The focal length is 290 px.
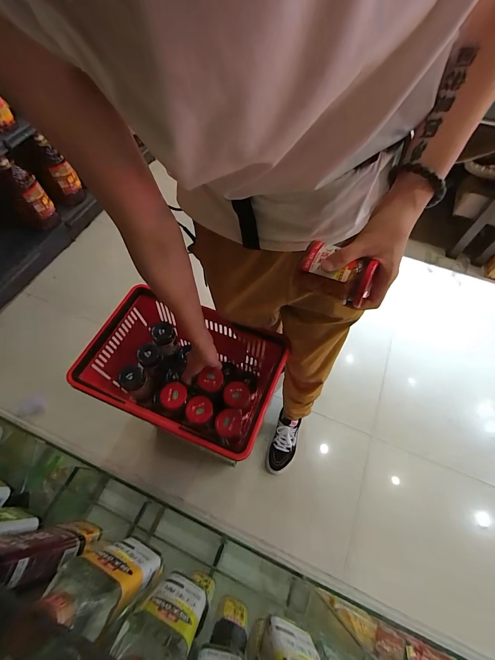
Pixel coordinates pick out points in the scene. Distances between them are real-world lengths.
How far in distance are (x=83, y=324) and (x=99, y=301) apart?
204 mm

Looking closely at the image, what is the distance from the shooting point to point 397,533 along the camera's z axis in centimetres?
119.5

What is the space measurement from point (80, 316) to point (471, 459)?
224.5 centimetres

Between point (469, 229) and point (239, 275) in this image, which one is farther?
point (469, 229)

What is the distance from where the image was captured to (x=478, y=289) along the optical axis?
1.728m

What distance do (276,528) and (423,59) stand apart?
51.39 inches

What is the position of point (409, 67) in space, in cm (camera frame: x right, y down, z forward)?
(14.0, -22.8, 25.3)

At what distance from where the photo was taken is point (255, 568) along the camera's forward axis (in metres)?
0.797

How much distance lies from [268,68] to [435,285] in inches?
77.25

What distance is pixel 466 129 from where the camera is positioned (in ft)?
1.075

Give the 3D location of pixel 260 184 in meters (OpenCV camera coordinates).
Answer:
(0.016, -0.183, 0.366)

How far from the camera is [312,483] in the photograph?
3.956ft

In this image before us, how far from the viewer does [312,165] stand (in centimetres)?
33.6

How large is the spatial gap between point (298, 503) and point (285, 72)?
4.313 feet

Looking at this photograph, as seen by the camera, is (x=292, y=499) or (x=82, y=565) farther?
(x=292, y=499)

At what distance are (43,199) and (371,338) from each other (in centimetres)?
188.9

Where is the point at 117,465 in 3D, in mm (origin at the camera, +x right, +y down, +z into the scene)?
(-510, 531, 1142)

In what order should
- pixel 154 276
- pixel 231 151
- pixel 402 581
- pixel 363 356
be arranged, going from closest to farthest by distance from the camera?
pixel 231 151 < pixel 154 276 < pixel 402 581 < pixel 363 356

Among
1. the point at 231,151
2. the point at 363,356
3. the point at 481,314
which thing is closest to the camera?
the point at 231,151

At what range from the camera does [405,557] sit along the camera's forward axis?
1.145 meters

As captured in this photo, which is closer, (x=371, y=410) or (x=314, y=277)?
(x=314, y=277)

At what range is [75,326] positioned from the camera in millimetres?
1810

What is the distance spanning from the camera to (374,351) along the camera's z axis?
1476 millimetres
